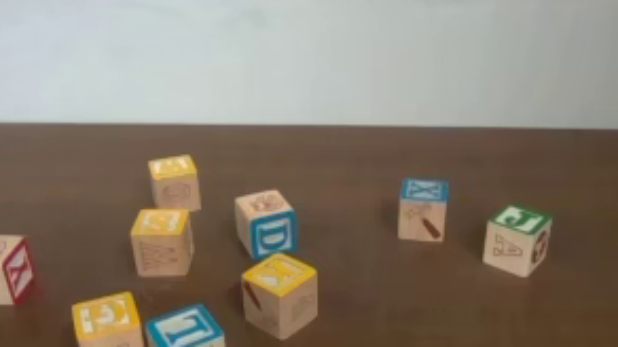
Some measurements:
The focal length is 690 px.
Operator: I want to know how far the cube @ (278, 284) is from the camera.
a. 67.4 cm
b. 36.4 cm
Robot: b
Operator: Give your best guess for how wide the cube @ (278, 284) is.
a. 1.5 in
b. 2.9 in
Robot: a
